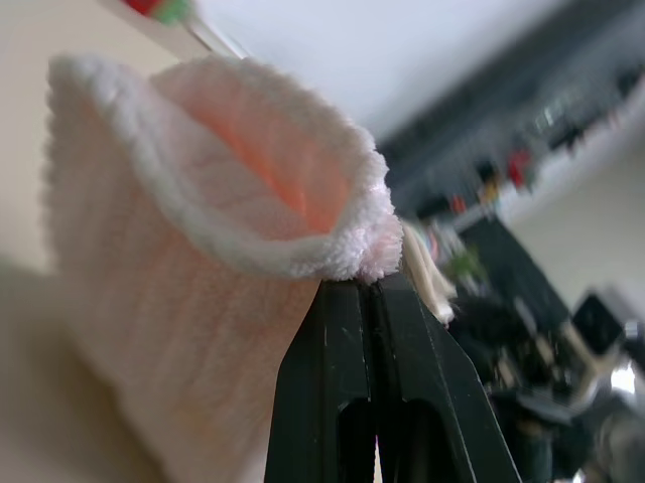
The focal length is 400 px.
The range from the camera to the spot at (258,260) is 8 centimeters.
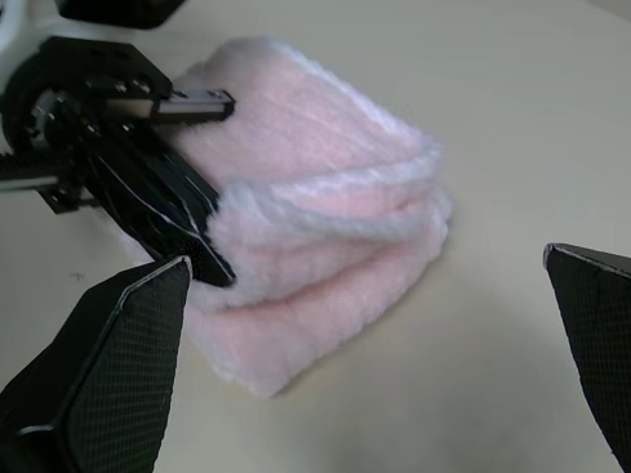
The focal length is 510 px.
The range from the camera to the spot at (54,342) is 7 centimeters.
